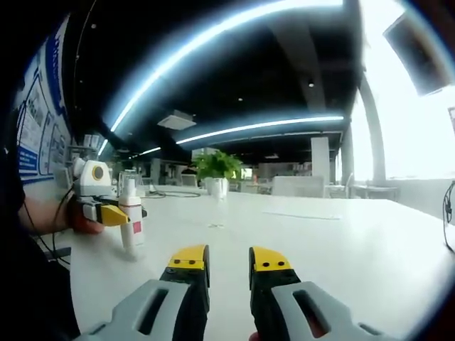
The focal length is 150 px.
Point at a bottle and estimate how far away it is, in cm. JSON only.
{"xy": [133, 238], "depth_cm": 15.4}
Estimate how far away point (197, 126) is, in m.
4.354
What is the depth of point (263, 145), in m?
5.425
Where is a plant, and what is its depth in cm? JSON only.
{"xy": [218, 165], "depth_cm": 97.9}
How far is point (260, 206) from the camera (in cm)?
68.9
